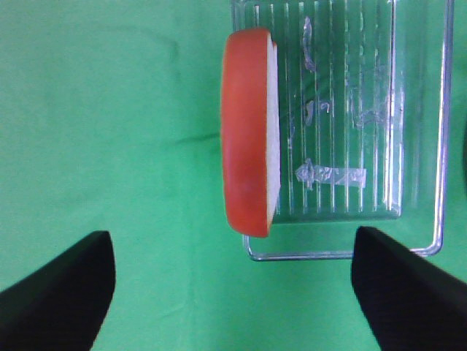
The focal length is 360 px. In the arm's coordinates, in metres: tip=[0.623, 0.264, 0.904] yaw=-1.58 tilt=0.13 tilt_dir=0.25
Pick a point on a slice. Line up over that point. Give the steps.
Slice: at (251, 131)
Spot straight below the gripper: (233, 212)
Offset right in the picture ≈ 0.007 m
Offset up in the picture ≈ 0.036 m
Picture right, in the arm's axes = (cos(yaw), sin(yaw)) = (cos(-1.58), sin(-1.58)) = (-0.009, -1.000)
Picture up, in the arm's axes = (-sin(yaw), cos(yaw)) = (1.000, -0.009)
Move = offset right × picture right + offset up × picture up = 0.007 × (-0.009, -1.000) + 0.036 × (1.000, -0.009) = (0.036, -0.007) m
Target = tip + move = (0.623, 0.264) + (0.036, -0.007) = (0.659, 0.257) m
Distance to move = √(0.036² + (-0.007)²) = 0.037 m
Lined up to begin with (within 0.02 m)? 0.037 ≥ 0.02, so no
